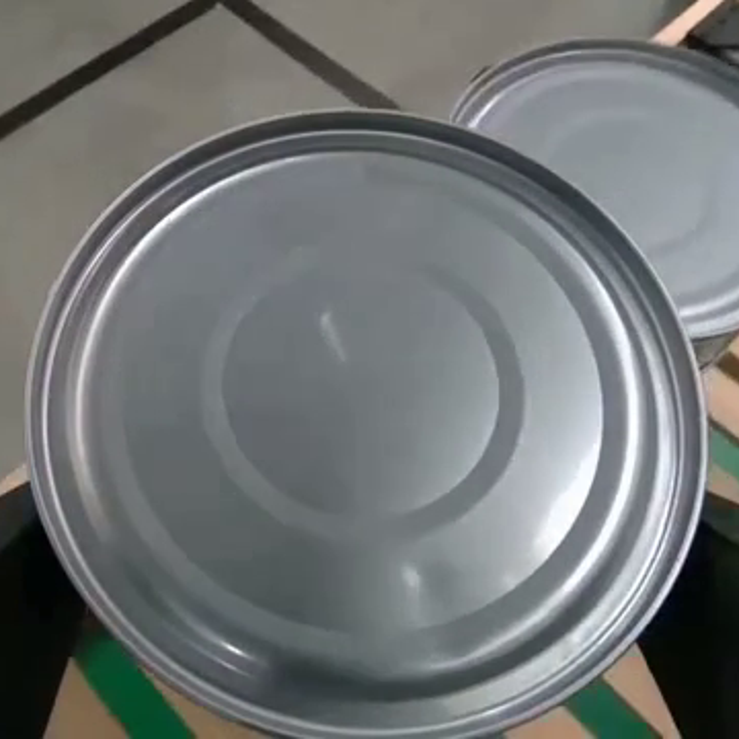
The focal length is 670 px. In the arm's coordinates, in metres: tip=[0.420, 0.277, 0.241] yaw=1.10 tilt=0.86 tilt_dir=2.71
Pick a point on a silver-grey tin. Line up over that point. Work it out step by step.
Silver-grey tin: pixel (370, 452)
Where the gripper would land: (351, 491)
Offset right in the picture: about 0.001 m
Offset up in the picture: about -0.005 m, ignoring height (the point only appears above the landing spot because of the viewpoint)
Picture right, in the arm's axes = (cos(yaw), sin(yaw)) = (cos(1.10), sin(1.10)) = (0.454, 0.891)
Picture up, in the arm's axes = (-sin(yaw), cos(yaw)) = (-0.891, 0.454)
Move = offset right * picture right + offset up * picture up = 0.001 * (0.454, 0.891) + (-0.005) * (-0.891, 0.454) = (0.005, -0.001) m
Goal = tip + move = (0.420, 0.277) + (0.005, -0.001) = (0.425, 0.276) m
Distance to move = sqrt(0.005^2 + (-0.001)^2) = 0.005 m
Lined up before moving (within 0.02 m)? 0.005 < 0.02, so yes
